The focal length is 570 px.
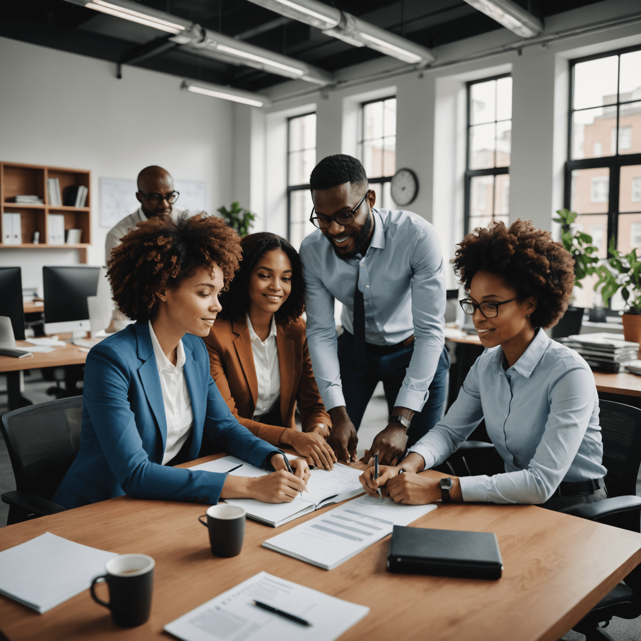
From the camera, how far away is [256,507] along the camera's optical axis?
4.10 feet

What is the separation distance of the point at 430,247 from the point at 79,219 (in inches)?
229

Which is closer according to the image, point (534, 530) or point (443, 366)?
point (534, 530)

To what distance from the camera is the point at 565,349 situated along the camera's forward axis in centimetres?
150

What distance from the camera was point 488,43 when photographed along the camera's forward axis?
554 centimetres

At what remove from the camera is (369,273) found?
6.70 feet

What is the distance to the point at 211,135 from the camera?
7.92 meters

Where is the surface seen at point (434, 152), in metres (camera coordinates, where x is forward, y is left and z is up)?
(6.01, -1.21, 1.78)

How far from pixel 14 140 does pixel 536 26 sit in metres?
5.37

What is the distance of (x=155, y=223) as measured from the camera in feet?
5.15

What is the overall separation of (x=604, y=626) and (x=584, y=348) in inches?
76.6

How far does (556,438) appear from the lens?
134 cm

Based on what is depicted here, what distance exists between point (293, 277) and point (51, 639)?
1.47m

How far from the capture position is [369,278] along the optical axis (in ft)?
6.71

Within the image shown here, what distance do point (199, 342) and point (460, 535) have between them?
954 mm

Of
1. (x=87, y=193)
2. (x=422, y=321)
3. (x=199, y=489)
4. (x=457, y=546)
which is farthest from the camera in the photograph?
(x=87, y=193)

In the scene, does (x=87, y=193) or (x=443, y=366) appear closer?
(x=443, y=366)

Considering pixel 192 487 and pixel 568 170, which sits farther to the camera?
pixel 568 170

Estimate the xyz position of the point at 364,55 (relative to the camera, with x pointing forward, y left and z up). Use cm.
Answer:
(661, -51, 309)

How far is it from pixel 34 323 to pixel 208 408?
4213mm

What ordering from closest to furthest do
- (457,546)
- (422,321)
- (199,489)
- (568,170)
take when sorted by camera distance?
(457,546) < (199,489) < (422,321) < (568,170)

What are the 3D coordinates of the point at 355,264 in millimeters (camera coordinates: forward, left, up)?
(2035, -127, 200)

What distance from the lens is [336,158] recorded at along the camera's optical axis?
181 cm
